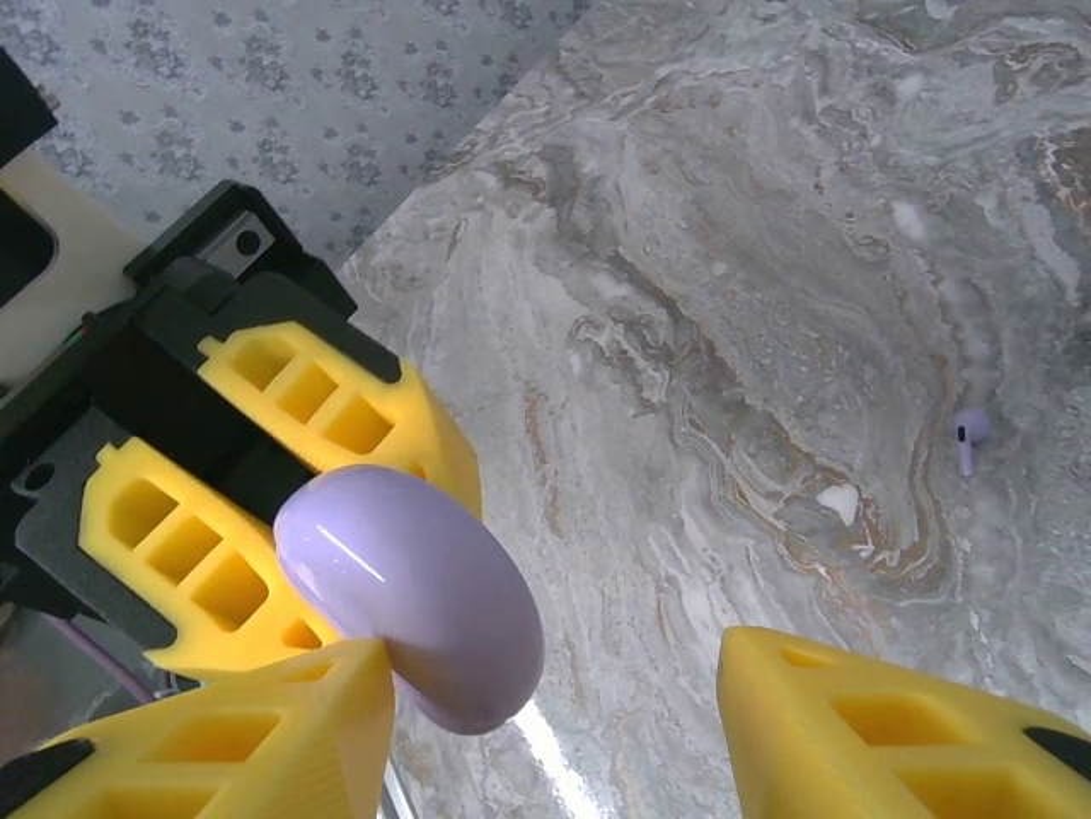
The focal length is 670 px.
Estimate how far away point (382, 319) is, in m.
0.61
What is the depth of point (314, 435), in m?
0.12
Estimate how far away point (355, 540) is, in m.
0.09
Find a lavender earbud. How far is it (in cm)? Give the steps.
Position in the image: (972, 425)
Edge pixels: (971, 408), (971, 473)
Size in pixels = 473 - 408 = 65 px
True size ≈ 3.2 cm
Distance = focal length * true size / size in pixels = 670 * 3.2 / 65 = 33.0 cm
